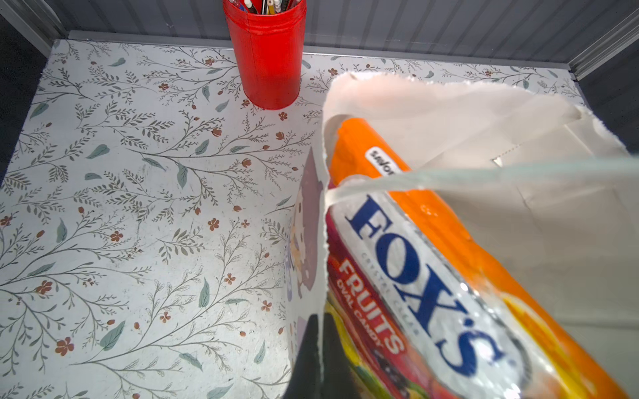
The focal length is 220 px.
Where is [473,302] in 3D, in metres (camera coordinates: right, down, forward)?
(0.056, 0.035, 0.081)

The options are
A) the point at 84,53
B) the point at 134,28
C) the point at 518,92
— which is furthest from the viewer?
the point at 134,28

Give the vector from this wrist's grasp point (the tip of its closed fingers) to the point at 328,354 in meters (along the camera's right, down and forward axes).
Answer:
(0.003, -0.005, -0.023)

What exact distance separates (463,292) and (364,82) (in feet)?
0.317

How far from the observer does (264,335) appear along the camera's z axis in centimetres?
30.0

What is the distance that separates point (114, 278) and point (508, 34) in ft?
2.834

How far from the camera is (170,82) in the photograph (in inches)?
15.72

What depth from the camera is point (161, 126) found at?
37.2 cm

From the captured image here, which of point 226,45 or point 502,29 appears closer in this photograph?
point 226,45

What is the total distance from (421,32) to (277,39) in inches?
14.56

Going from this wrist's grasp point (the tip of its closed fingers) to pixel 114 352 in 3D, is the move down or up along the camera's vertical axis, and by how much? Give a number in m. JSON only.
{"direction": "down", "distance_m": 0.124}

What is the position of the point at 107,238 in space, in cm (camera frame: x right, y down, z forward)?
(-29.5, 5.0, 31.0)

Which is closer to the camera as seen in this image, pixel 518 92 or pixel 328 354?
pixel 328 354

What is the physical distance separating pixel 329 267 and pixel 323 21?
1.660ft

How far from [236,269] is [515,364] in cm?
30.9

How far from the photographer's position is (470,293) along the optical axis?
0.270 feet

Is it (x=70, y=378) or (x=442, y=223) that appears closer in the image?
(x=442, y=223)

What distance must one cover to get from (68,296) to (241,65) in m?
0.372

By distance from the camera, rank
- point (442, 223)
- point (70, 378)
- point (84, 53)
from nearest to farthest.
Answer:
point (442, 223) → point (70, 378) → point (84, 53)

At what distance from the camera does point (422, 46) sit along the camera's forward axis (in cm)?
52.2

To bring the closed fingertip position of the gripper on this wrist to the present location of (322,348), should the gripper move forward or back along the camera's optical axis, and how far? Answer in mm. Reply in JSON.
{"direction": "back", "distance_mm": 21}

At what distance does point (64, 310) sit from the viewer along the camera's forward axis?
0.917 ft

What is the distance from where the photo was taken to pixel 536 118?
0.129 m

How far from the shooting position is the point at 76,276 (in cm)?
29.2

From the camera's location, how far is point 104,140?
0.351 meters

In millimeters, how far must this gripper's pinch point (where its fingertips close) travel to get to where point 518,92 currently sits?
152

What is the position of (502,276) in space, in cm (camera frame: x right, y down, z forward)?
(7.2, 2.8, 8.9)
